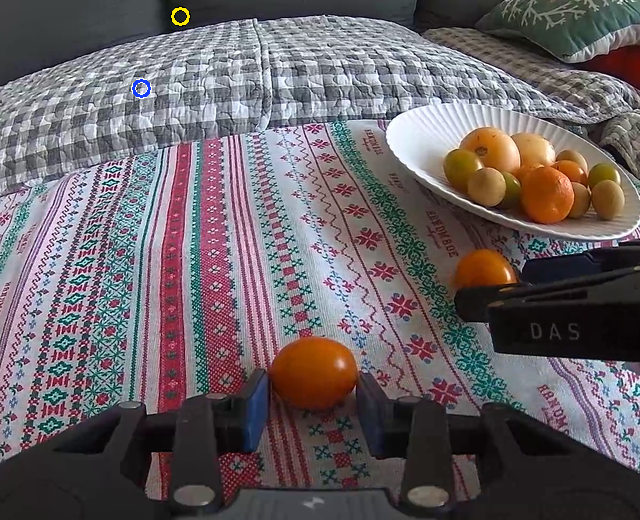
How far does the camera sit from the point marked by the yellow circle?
About 720 mm
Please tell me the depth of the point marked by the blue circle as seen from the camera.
About 350 mm
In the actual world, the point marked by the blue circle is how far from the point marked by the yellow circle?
About 535 mm
